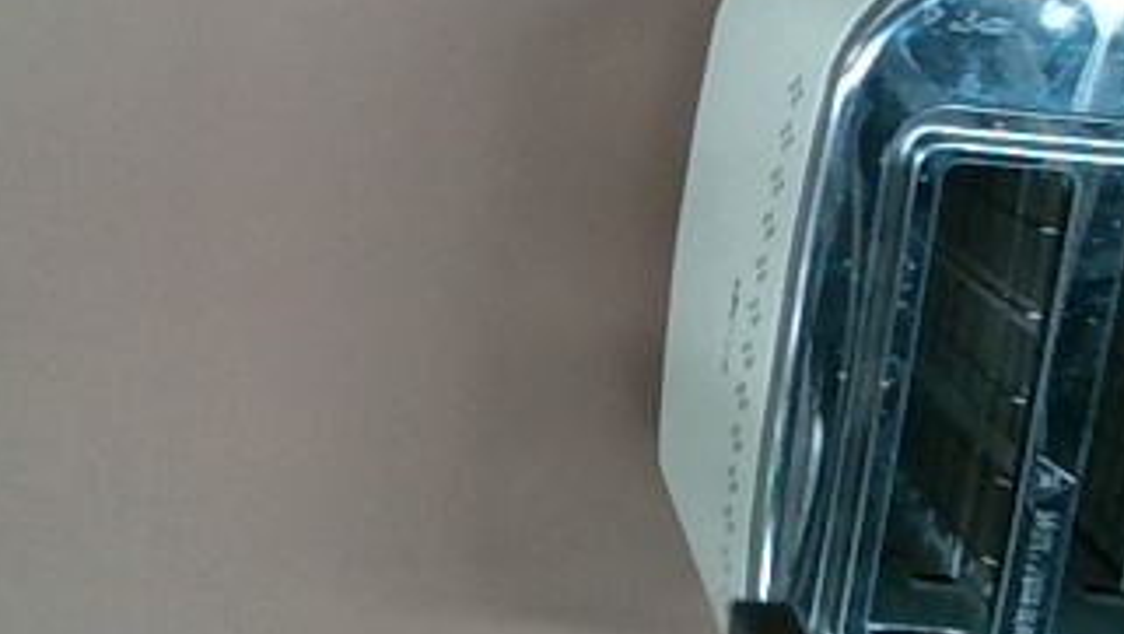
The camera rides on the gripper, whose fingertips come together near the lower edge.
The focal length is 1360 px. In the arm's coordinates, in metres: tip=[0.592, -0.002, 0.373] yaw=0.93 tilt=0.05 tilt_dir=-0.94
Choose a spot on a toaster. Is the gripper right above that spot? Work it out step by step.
Toaster: at (1024, 225)
Where the gripper would land: (407, 128)
Gap right in the image ≈ 0.172 m
Gap up in the image ≈ -0.001 m
Image right, in the arm's axes = (cos(yaw), sin(yaw)) = (cos(0.93), sin(0.93)) = (0.598, 0.802)
Image up, in the arm's axes = (-sin(yaw), cos(yaw)) = (-0.802, 0.598)
Move = gap right · image right + gap up · image up = 0.172 · (0.598, 0.802) + (-0.001) · (-0.802, 0.598) = (0.104, 0.137) m
Target = tip + move = (0.592, -0.002) + (0.104, 0.137) = (0.696, 0.135) m
Distance to move = √(0.104² + 0.137²) = 0.172 m
Lined up (within 0.02 m)? 0.172 ≥ 0.02, so no
